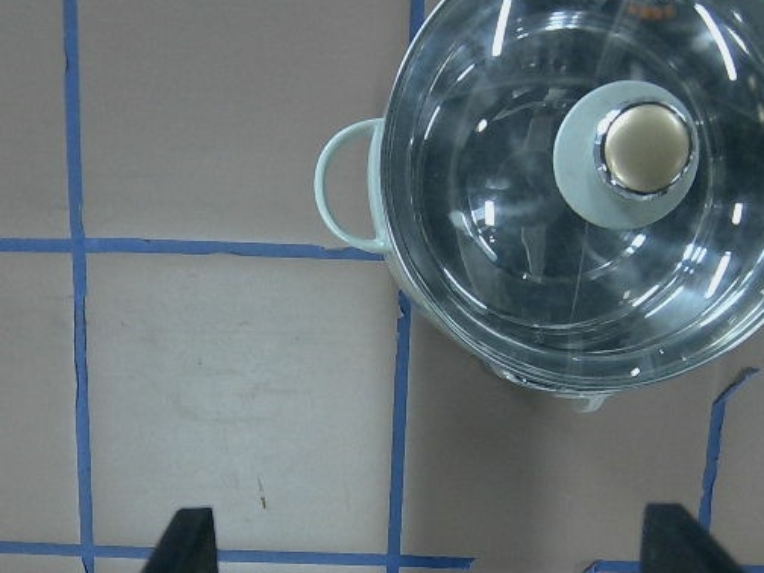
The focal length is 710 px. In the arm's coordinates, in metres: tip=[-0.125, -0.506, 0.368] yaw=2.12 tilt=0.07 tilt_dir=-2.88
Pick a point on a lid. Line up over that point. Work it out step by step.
Lid: pixel (608, 161)
Going straight down, the gripper lands at: (393, 336)
Error right in the image ≈ 0.092 m
Error up in the image ≈ 0.099 m
Image right, in the arm's axes = (cos(yaw), sin(yaw)) = (cos(2.12), sin(2.12)) = (-0.522, 0.853)
Image up, in the arm's axes = (-sin(yaw), cos(yaw)) = (-0.853, -0.522)
Move = error right * image right + error up * image up = 0.092 * (-0.522, 0.853) + 0.099 * (-0.853, -0.522) = (-0.132, 0.027) m
Goal = tip + move = (-0.125, -0.506) + (-0.132, 0.027) = (-0.257, -0.479) m
Length of the move = sqrt((-0.132)^2 + 0.027^2) = 0.135 m
Lined up already (within 0.02 m)? 0.135 >= 0.02, so no
